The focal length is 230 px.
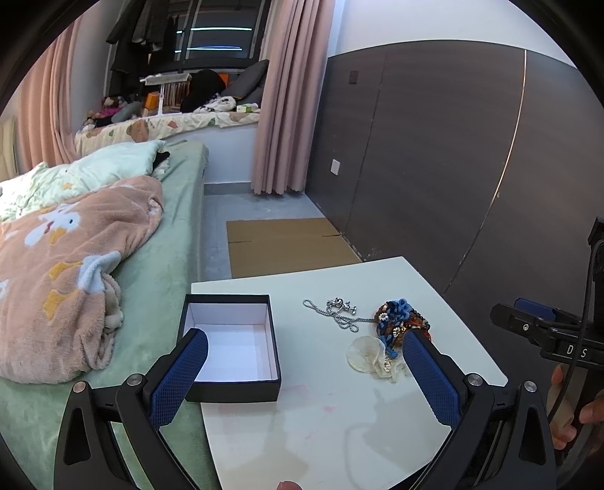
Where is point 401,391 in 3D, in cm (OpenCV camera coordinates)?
(12.7, 16.8, 25.0)

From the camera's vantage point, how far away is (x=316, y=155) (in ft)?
5.277

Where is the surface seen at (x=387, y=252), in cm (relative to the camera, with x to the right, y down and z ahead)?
(39.2, -4.6, 104.3)

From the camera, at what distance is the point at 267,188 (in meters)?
1.637

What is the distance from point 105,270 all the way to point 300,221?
1286mm

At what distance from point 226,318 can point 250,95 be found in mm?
1795

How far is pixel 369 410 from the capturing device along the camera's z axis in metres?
0.228

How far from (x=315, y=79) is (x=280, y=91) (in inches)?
10.45

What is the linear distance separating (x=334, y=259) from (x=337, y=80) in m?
1.196

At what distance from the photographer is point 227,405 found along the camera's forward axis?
0.209 metres

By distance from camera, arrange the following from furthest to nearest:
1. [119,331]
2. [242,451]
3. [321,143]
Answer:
[321,143]
[119,331]
[242,451]

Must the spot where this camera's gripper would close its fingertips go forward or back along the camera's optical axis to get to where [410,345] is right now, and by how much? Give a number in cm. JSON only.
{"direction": "back", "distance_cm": 3.5}

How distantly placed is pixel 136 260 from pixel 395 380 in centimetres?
48.2

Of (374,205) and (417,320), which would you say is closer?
(417,320)

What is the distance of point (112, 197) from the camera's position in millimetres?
375

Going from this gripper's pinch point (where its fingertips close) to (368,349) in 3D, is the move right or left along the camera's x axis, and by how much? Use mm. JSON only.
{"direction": "right", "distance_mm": 90}

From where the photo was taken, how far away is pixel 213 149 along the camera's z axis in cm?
143.9

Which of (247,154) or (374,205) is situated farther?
(247,154)

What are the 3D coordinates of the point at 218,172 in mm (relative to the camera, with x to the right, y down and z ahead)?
(-638, -676, 1577)

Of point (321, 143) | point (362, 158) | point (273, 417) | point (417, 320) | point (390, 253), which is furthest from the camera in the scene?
point (321, 143)

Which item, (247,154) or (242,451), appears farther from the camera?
(247,154)

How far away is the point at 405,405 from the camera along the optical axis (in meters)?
0.233

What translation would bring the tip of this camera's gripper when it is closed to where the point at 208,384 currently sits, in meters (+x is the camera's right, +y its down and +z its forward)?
(-0.085, 0.075, 0.046)

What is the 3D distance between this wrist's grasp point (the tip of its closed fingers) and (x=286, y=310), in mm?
214

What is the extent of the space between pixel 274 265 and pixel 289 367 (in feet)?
2.814

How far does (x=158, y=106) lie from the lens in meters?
1.149

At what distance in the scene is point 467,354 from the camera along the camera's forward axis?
0.296m
